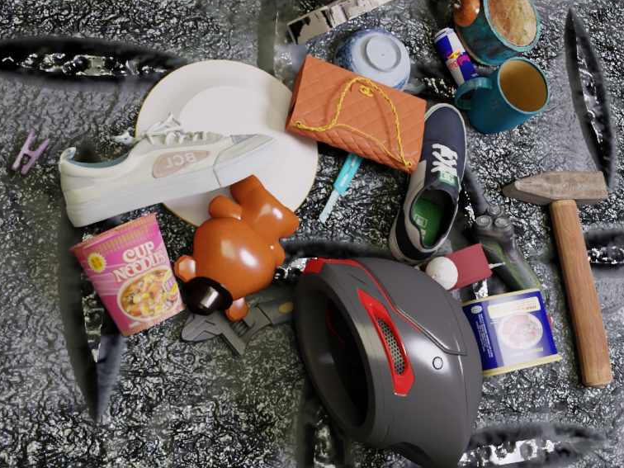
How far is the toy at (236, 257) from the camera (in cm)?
85.0
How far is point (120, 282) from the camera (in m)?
0.76
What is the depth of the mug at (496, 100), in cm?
105.4
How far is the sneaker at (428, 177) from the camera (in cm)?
99.4
